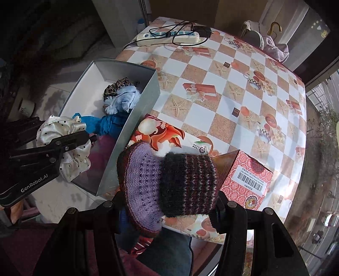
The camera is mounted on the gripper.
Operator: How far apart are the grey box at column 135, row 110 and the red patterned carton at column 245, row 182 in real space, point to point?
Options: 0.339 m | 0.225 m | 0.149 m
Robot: 0.225 m
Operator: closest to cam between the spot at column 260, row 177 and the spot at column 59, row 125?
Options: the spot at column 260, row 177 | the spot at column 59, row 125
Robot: the spot at column 59, row 125
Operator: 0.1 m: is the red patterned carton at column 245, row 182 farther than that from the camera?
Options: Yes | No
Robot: Yes
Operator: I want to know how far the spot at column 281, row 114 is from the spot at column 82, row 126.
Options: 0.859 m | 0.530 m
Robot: 0.530 m
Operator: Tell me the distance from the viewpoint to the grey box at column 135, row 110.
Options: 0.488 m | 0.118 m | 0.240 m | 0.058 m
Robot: 0.240 m
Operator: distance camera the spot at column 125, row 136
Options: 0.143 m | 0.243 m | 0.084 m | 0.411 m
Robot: 0.243 m
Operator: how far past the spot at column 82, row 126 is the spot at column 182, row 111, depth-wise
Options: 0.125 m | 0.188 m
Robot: 0.188 m
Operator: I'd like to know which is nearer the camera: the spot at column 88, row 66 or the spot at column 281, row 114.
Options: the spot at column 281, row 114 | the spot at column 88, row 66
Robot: the spot at column 88, row 66
